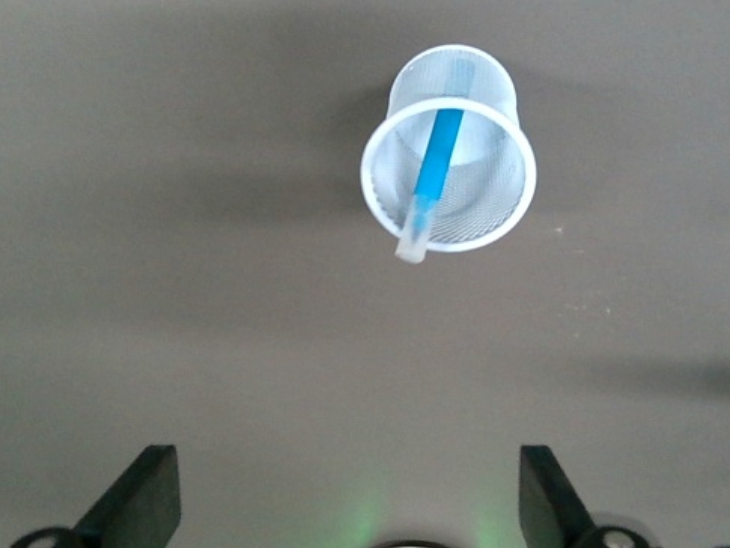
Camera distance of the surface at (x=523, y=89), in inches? That's 14.4 in.
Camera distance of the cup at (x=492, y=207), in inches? That's 13.2 in.
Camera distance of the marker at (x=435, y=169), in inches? That's 12.7 in.
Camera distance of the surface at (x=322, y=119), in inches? That's 15.6 in.
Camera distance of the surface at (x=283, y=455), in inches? That's 24.4 in.
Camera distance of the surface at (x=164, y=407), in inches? That's 23.6 in.
